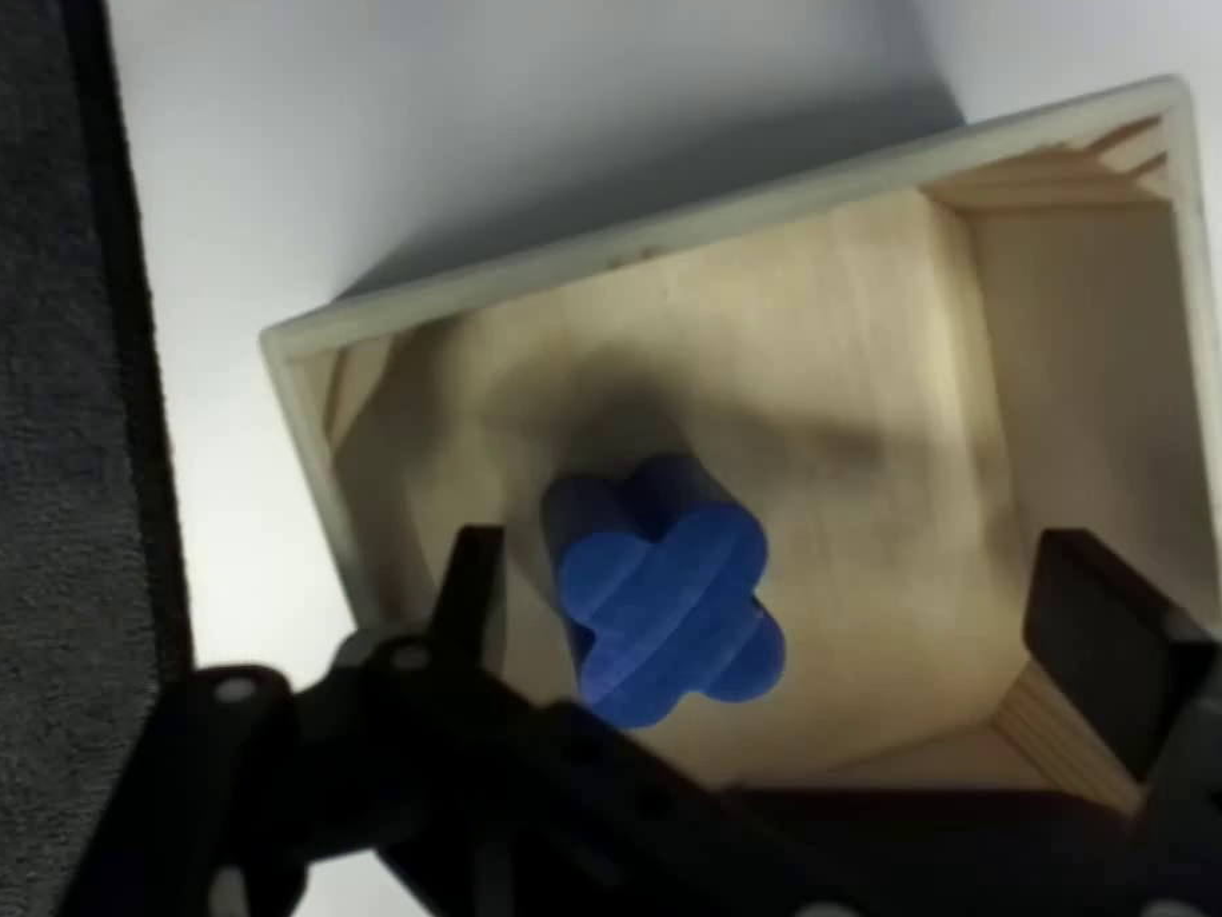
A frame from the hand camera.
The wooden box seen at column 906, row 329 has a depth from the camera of 20 centimeters.
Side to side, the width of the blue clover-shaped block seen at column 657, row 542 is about 3 centimeters.
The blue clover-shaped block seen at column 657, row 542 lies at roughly 16 centimeters from the camera.
